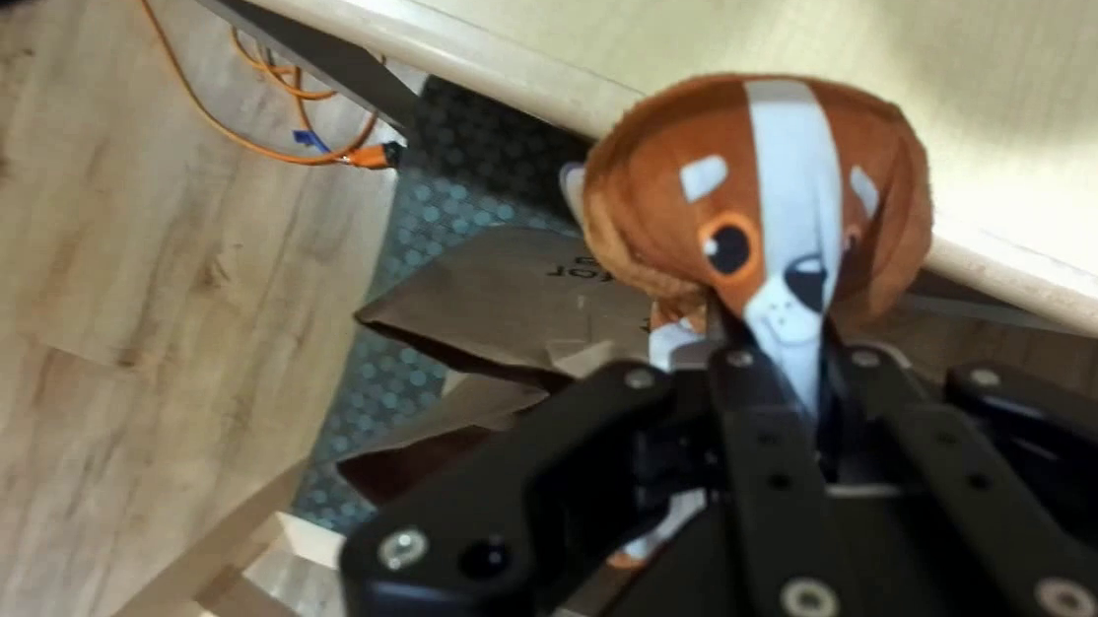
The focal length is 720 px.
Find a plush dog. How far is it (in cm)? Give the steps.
Location: (751, 184)
Opposite edges: (585, 164), (912, 278)
Size in pixels = sqrt((912 - 585)**2 + (278 - 164)**2) = 346 px
Real size ~ 7.4 cm
Depth = focal length * real size / size in pixels = 720 * 7.4 / 346 = 15.4 cm
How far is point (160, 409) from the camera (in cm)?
110.0
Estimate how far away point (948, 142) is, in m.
0.359
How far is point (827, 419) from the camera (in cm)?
13.2
